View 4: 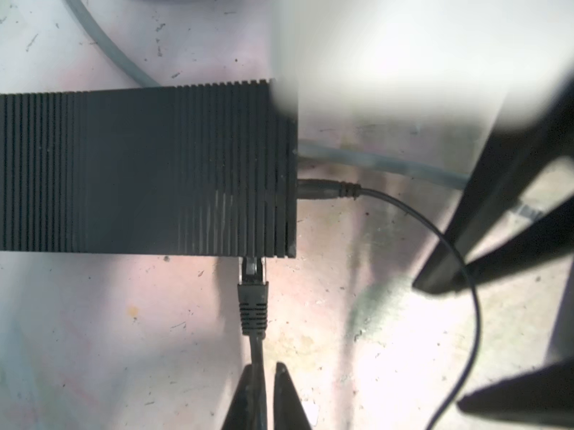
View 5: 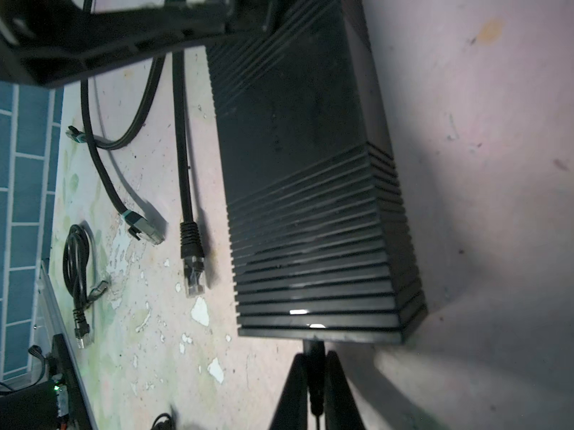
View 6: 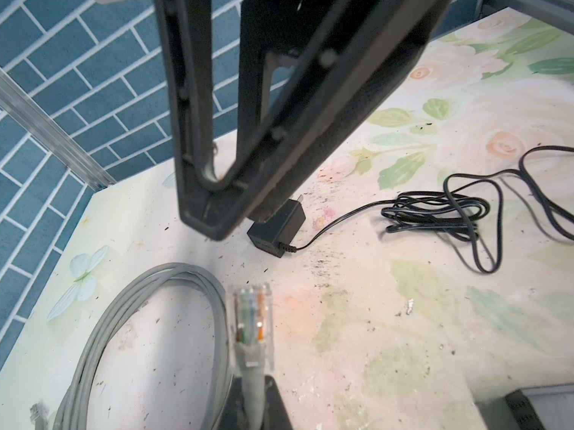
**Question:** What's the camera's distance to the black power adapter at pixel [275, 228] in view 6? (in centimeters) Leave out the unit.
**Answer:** 24.0

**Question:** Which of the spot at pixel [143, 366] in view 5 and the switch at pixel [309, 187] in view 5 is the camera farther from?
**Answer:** spot at pixel [143, 366] in view 5

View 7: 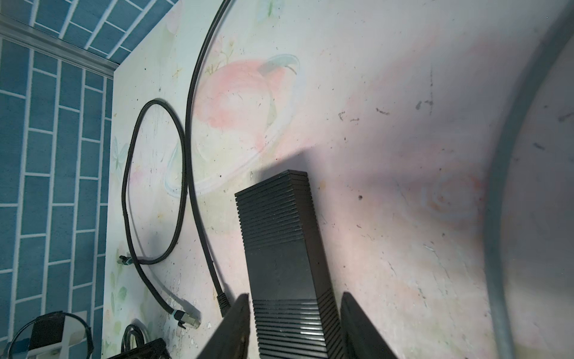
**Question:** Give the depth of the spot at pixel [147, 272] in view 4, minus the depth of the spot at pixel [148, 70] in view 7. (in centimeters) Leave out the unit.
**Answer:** -26.5

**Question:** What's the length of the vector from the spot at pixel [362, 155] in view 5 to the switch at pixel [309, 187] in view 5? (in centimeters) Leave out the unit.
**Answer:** 1.9

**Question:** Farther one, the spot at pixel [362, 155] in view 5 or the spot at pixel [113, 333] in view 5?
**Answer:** spot at pixel [113, 333] in view 5

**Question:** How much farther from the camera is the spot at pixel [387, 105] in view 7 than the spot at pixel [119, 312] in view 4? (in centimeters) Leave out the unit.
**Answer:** 2.6

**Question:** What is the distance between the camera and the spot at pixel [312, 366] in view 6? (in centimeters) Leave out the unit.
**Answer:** 18.0

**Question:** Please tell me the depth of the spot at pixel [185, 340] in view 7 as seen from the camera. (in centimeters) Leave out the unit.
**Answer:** 27.6

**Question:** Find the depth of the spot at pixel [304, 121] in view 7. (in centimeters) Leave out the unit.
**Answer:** 18.3

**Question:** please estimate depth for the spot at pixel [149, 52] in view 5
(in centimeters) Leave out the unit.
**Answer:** 8.7

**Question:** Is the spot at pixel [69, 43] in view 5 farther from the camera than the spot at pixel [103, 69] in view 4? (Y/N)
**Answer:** N

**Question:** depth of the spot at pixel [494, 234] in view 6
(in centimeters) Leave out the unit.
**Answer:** 20.6

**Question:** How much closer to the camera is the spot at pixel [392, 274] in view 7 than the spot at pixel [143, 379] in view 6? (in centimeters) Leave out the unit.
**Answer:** 7.0

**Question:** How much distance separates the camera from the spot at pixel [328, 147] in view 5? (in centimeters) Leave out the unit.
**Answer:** 7.4

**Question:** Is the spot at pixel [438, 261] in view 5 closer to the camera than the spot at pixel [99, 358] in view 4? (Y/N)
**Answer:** Y

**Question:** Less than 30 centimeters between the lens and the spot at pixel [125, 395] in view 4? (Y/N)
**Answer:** Y

